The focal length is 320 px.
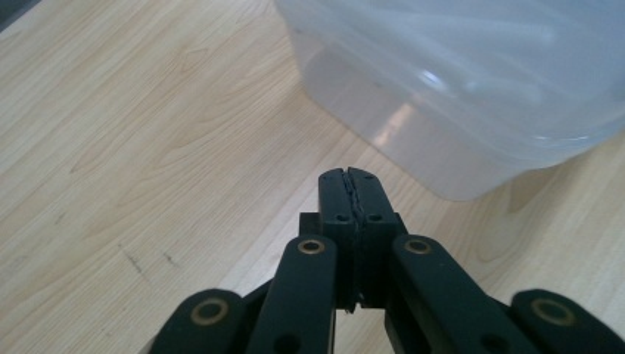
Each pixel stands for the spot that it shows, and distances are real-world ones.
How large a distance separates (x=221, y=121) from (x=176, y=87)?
57mm

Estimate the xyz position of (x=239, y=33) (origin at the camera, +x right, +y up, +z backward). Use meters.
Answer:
(-0.067, 0.132, -0.293)

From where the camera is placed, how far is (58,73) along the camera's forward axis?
29.6cm

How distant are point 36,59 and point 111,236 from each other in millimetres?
202

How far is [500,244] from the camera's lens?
0.218 m

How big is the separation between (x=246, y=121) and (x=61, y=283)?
0.600 feet

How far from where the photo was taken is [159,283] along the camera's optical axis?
0.228 metres

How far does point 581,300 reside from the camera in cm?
20.2

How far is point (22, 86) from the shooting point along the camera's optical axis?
294 mm

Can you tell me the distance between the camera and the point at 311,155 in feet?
0.818

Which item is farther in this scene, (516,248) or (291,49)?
(291,49)

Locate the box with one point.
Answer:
(456, 73)

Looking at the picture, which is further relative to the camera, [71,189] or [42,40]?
[42,40]

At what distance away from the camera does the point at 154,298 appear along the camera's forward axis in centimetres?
22.5

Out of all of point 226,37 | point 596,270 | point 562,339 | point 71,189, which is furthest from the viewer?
point 226,37

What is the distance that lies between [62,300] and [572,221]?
364 mm

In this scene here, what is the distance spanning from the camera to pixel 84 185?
25.7 centimetres

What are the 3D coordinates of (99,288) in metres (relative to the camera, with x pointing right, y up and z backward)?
(-0.155, -0.081, -0.230)
